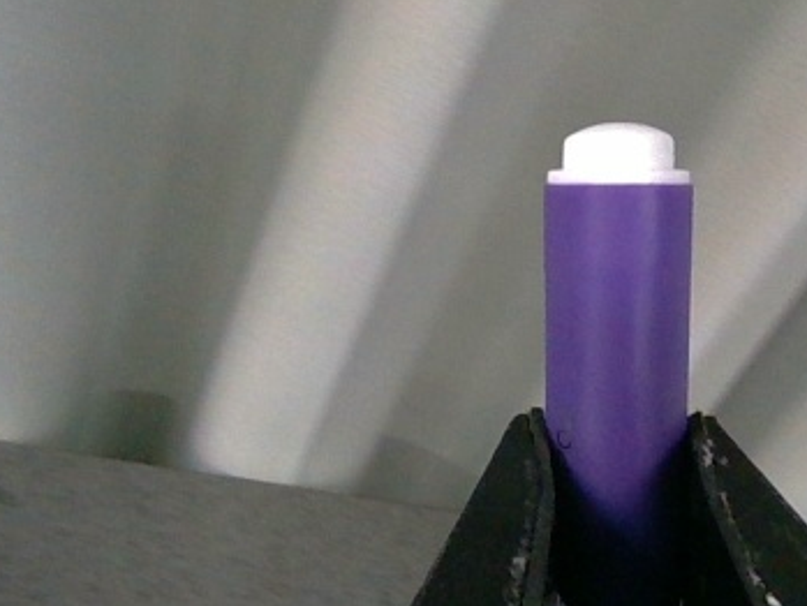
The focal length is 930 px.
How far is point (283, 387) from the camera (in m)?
0.40
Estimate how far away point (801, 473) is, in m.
0.51
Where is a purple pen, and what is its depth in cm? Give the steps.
Location: (618, 209)
Opposite edges: (560, 461), (683, 462)
Apparent size = sqrt((683 - 560)^2 + (462 - 461)^2) = 123 px
True size ≈ 1.2 cm
Depth = focal length * true size / apparent size = 930 * 1.2 / 123 = 9.1 cm
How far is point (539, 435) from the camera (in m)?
0.09
